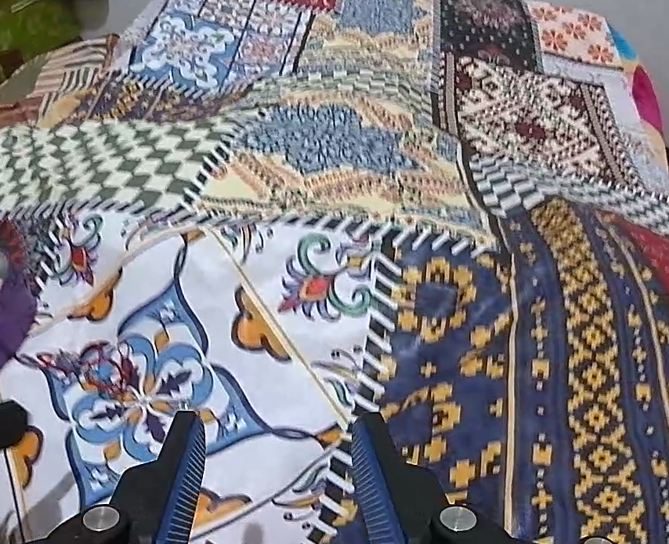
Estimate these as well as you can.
Operator: Looking at this photo, is the point at (150, 296) or the point at (12, 28) farther from where the picture was taken?
Robot: the point at (12, 28)
Operator: What distance separates the point at (397, 238) from the camera, in cm?
Robot: 24.2 cm
Operator: Less than 5 cm between the lens and the point at (414, 509)?
Robot: no
Operator: Which lies at the greater depth: the point at (400, 339) or the point at (325, 202)?
Robot: the point at (325, 202)
Operator: please estimate depth for the point at (76, 265)
Give it in cm.
Robot: 25.0 cm
